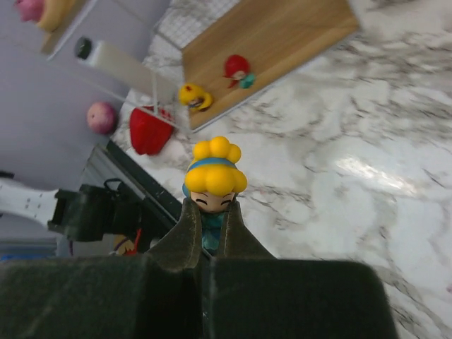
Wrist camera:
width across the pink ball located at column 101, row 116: 0.066 m.
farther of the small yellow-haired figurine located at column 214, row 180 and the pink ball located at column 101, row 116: The pink ball.
